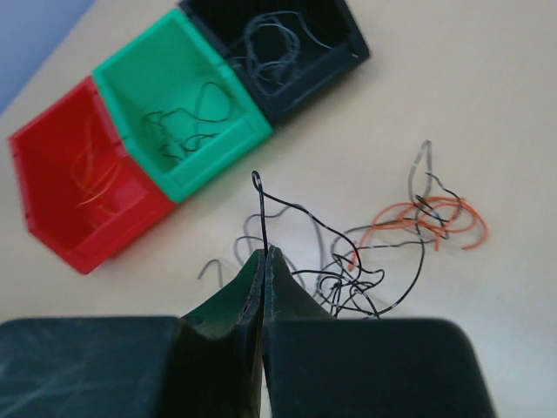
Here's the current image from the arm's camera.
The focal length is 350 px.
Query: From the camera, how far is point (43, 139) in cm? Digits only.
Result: 39.2
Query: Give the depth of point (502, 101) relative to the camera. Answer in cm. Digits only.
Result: 29.7
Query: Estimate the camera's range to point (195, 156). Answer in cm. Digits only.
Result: 32.8
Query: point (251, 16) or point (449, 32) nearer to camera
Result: point (449, 32)
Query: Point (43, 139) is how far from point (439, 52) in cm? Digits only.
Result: 44.0
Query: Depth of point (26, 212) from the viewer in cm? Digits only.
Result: 32.7
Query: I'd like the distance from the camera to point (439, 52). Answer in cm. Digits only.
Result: 33.6
